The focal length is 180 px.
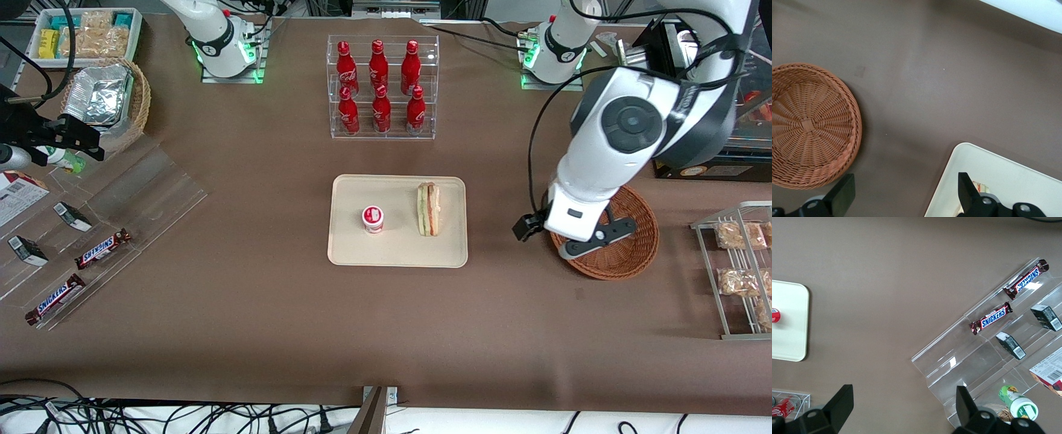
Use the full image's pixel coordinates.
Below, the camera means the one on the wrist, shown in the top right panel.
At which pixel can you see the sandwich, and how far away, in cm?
(983, 186), 45.0 cm

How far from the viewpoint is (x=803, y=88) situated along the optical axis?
1.453 ft

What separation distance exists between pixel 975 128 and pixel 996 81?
0.13 m

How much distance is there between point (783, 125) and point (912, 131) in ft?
1.10

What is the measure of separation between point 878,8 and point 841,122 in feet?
1.01

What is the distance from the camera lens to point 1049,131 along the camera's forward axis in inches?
17.63

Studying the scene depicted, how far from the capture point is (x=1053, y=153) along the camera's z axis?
1.475ft

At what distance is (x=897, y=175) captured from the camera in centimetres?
45.9

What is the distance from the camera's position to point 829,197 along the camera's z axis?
0.11 meters

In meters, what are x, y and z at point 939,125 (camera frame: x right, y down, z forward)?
(0.053, 0.038, 0.453)

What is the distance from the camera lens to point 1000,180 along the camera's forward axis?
0.45 meters

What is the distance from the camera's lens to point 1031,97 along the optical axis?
1.463 ft

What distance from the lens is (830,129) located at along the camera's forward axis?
44.4 cm

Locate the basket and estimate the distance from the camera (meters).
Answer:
[808, 126], 0.446 meters

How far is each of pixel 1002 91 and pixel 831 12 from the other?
0.48 m

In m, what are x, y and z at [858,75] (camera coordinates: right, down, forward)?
(-0.155, -0.091, 0.452)

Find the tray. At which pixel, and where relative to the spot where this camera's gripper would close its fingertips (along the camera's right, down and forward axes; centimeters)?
(1007, 181), offset (24.2, 12.8, 28.5)
